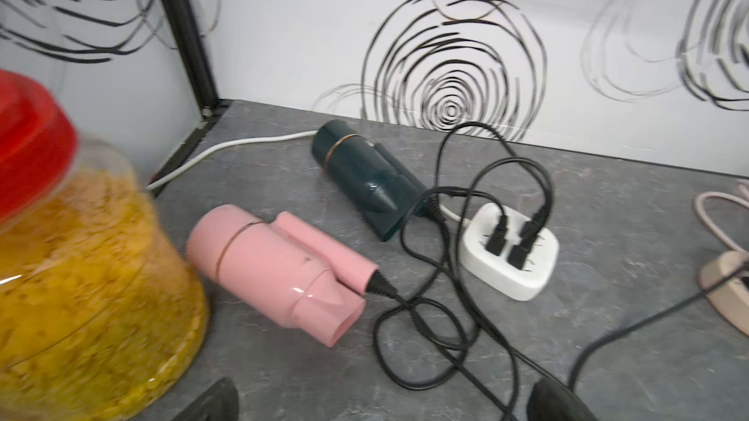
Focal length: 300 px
the black plug @ <494, 246> left-right relation to gripper: Right.
sideways alignment to the white square power strip @ <521, 284>: Right: 142 millimetres.
